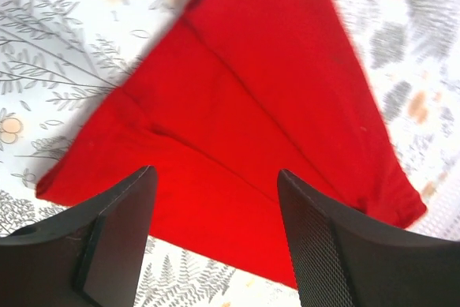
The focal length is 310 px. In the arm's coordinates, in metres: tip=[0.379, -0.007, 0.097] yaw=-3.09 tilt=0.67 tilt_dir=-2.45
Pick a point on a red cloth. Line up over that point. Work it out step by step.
Red cloth: pixel (252, 90)
Where the gripper would land: (148, 111)
Offset right in the image: about 0.089 m
Offset up in the image: about -0.001 m
Image right, in the arm's axes = (cos(yaw), sin(yaw)) = (cos(-3.09), sin(-3.09)) = (-0.999, -0.052)
Image up, in the arm's axes = (-sin(yaw), cos(yaw)) = (0.052, -0.999)
Move = offset right * image right + offset up * image up = 0.089 * (-0.999, -0.052) + (-0.001) * (0.052, -0.999) = (-0.089, -0.004) m
Goal = tip + move = (0.379, -0.007) + (-0.089, -0.004) = (0.290, -0.011) m
Distance to move = sqrt((-0.089)^2 + (-0.004)^2) = 0.089 m
Lined up to begin with (within 0.02 m)? 0.089 >= 0.02, so no
